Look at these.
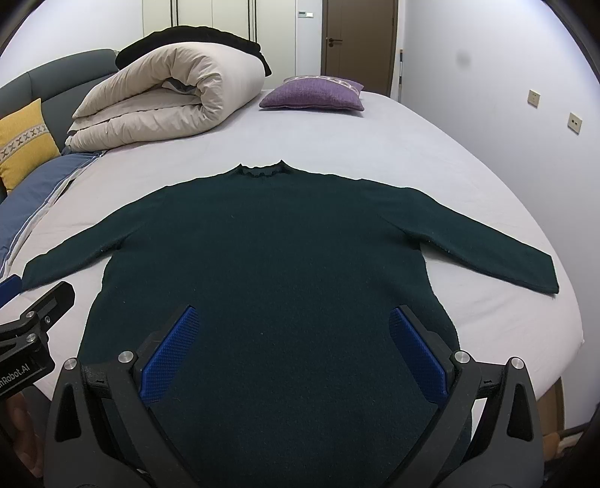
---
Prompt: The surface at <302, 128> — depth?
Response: Measured from the camera, the surface at <302, 128> is 69.3 centimeters away.

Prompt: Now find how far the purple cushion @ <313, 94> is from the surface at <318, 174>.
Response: The actual distance between the surface at <318, 174> and the purple cushion @ <313, 94> is close to 55.6 centimeters.

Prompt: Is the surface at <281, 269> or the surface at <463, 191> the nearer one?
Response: For the surface at <281, 269> versus the surface at <463, 191>, closer to the camera is the surface at <281, 269>.

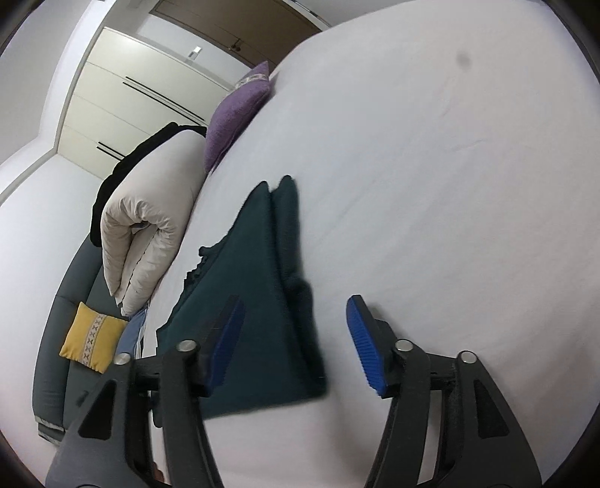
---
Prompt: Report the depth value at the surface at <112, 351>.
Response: From where the picture was taken, the surface at <112, 351> is about 91.2 centimeters away.

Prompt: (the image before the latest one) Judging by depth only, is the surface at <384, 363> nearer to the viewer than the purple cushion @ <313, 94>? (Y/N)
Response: Y

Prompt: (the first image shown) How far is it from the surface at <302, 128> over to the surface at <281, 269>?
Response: Measured point to point, the surface at <302, 128> and the surface at <281, 269> are 57.0 centimeters apart.

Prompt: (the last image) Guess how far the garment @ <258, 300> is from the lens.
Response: The distance from the camera to the garment @ <258, 300> is 19.1 centimeters.

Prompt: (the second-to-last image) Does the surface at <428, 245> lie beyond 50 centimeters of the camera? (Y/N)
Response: N

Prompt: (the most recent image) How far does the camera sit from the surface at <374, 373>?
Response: The estimated depth of the surface at <374, 373> from the camera is 6.9 centimeters.

